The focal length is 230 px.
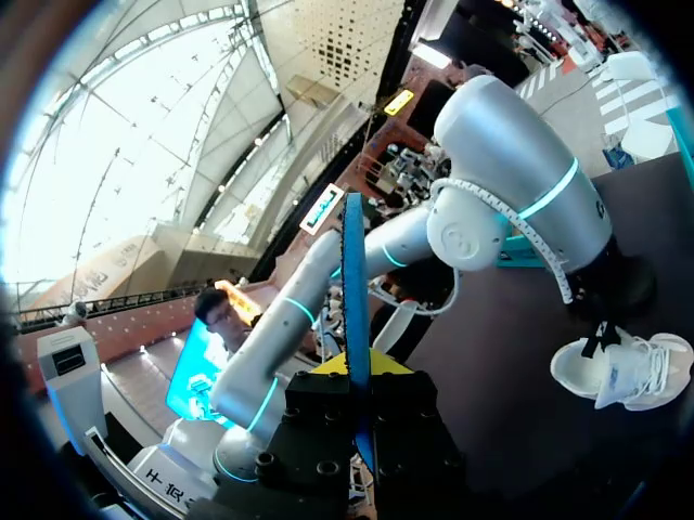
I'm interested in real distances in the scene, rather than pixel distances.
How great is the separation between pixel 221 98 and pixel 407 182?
4488mm

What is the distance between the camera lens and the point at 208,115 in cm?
299.7

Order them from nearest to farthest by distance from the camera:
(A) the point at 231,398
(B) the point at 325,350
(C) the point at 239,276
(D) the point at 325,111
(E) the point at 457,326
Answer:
(A) the point at 231,398 < (E) the point at 457,326 < (B) the point at 325,350 < (D) the point at 325,111 < (C) the point at 239,276

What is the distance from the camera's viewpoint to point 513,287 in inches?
23.55

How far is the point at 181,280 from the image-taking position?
4.569 m

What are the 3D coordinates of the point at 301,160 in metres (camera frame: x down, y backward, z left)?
(-3.148, -6.126, 1.782)

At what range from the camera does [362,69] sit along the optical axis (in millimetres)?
4201

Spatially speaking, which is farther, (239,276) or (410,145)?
(239,276)

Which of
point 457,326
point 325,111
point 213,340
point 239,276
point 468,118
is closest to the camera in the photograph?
point 468,118

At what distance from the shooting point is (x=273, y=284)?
23.673 ft

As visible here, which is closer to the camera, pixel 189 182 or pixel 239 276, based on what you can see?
pixel 189 182

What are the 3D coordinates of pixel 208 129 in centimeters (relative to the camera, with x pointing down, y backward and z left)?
(-279.8, -324.3, 312.1)

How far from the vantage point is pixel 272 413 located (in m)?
0.305

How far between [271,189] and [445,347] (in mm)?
6607

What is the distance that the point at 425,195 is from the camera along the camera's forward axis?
4830mm

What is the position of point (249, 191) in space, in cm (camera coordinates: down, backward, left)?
(-216.2, -574.4, 320.9)

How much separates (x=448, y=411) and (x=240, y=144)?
19.908ft

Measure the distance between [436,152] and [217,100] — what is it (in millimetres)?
4727

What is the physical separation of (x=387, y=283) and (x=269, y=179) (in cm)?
520.9

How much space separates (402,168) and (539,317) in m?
4.676

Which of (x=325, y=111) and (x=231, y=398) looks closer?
(x=231, y=398)

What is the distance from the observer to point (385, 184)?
699.9cm

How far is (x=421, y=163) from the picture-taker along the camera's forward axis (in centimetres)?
402.2
